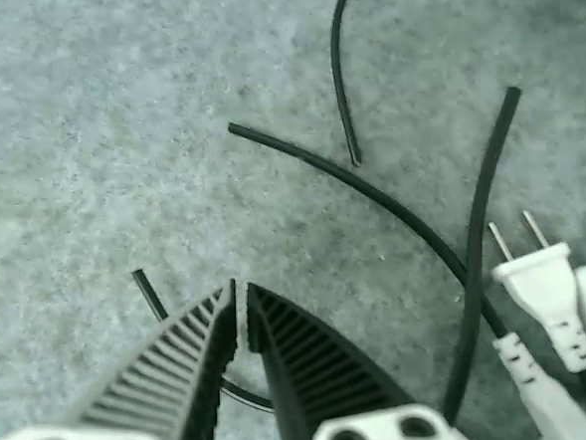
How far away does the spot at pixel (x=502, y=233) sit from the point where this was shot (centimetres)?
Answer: Roughly 15.3 cm from the viewpoint.
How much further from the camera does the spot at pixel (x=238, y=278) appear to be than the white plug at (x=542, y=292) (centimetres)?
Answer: The spot at pixel (x=238, y=278) is 2.1 cm farther back.
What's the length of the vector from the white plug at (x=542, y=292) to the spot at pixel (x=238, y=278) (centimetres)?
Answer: It comes to 9.8 cm.
